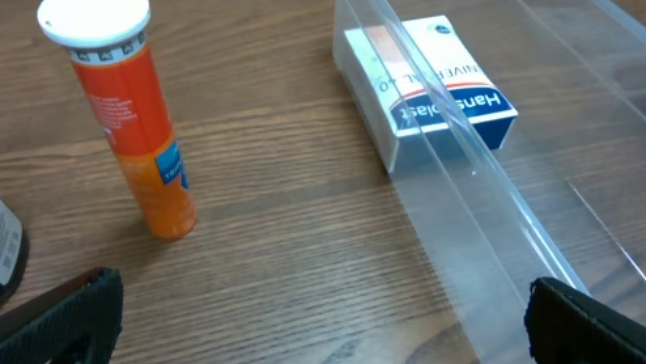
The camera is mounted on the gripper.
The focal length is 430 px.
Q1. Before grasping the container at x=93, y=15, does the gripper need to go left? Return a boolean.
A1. true

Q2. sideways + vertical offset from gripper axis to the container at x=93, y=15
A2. left by 72 millimetres, up by 50 millimetres

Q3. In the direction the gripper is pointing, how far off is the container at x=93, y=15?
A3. 66 millimetres

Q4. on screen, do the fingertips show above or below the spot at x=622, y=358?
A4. above

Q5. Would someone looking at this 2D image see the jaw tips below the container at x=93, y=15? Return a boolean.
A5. true

